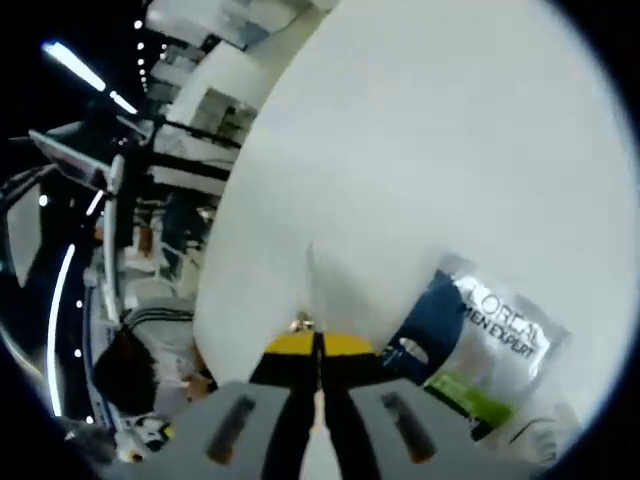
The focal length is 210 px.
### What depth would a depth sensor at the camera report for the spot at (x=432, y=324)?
110 mm

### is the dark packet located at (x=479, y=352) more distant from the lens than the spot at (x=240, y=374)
No

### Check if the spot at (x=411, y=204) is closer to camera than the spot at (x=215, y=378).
Yes

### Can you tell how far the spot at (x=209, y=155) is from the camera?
1387 mm

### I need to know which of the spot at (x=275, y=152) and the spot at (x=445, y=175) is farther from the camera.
The spot at (x=275, y=152)

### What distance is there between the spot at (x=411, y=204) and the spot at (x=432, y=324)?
80 mm

